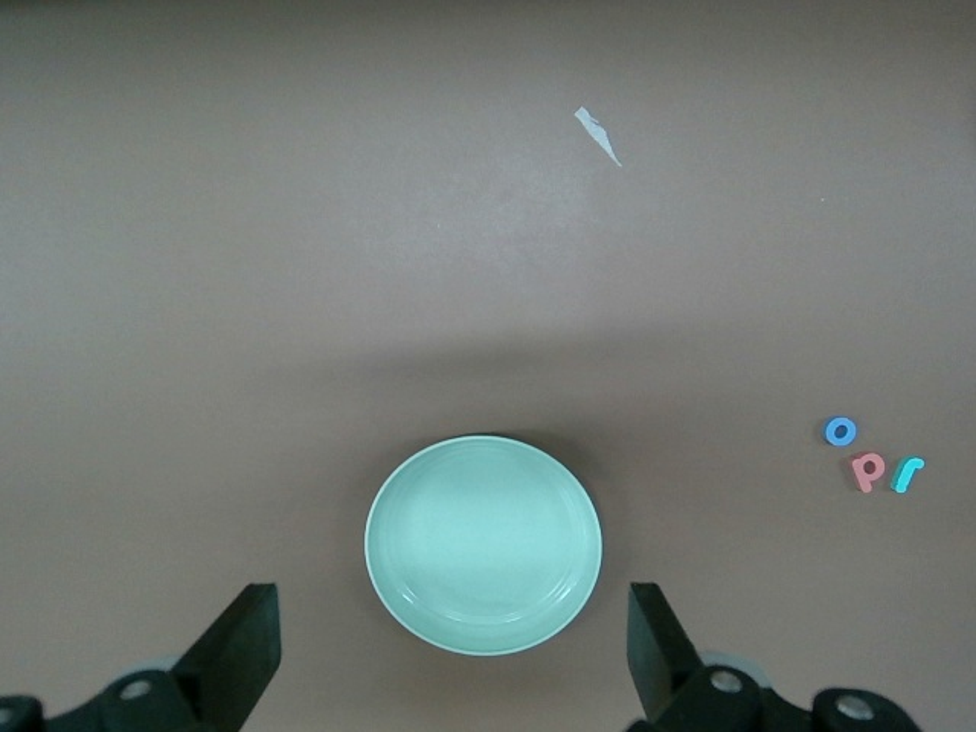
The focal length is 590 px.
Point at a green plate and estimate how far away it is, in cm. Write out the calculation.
Pixel: (482, 529)
Edge pixels: (378, 493), (587, 597)
Size in pixels = sqrt((587 - 378)^2 + (597 - 493)^2) = 233 px
Actual size ≈ 19.6 cm
Depth = focal length * actual size / size in pixels = 590 * 19.6 / 233 = 49.6 cm
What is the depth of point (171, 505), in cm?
51.7
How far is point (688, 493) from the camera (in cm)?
50.4
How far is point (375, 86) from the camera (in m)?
0.453
